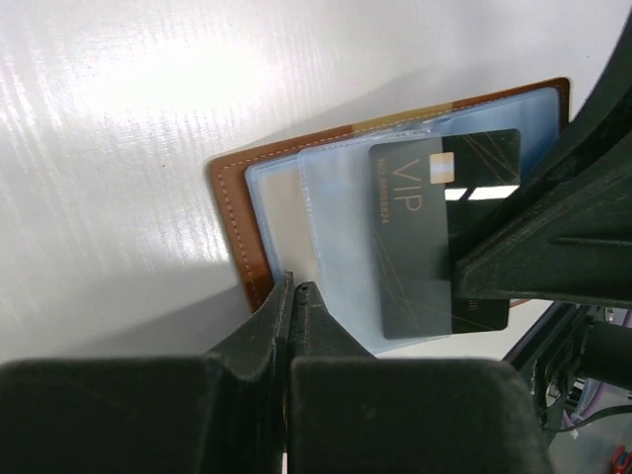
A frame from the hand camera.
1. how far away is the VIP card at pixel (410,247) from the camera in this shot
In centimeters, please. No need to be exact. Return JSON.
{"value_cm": 15}
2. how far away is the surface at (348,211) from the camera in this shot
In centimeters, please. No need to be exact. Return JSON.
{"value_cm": 15}
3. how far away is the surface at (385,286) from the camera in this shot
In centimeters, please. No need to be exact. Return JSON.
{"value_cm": 16}
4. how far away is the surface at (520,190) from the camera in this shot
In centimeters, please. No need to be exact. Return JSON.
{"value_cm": 14}
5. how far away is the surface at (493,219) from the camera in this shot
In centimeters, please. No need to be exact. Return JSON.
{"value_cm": 15}
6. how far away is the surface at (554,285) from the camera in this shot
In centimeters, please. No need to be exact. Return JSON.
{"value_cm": 14}
